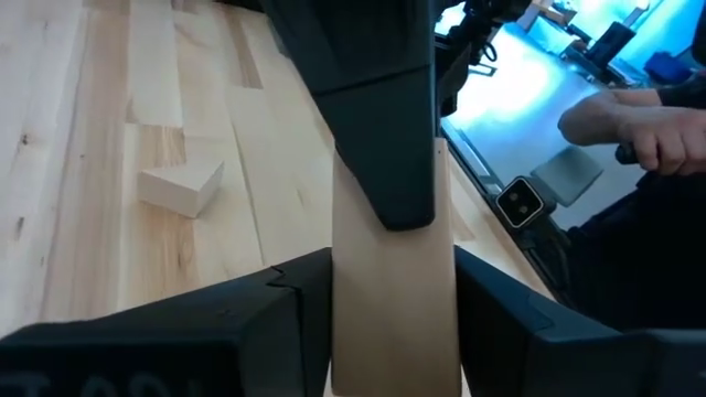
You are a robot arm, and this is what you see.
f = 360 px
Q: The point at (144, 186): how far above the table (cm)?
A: 1.6 cm
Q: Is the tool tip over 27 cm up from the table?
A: Nope
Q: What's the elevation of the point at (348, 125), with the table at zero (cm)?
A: 17.8 cm
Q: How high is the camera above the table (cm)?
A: 22.1 cm
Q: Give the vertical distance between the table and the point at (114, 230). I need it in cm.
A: 0.0 cm
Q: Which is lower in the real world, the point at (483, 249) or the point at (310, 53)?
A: The point at (483, 249)
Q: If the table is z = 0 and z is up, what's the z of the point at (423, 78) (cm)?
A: 19.3 cm
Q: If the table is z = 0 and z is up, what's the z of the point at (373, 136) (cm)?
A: 17.9 cm
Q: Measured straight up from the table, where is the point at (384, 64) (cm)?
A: 19.2 cm
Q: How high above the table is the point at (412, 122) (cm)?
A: 18.5 cm
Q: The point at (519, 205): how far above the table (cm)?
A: 3.0 cm
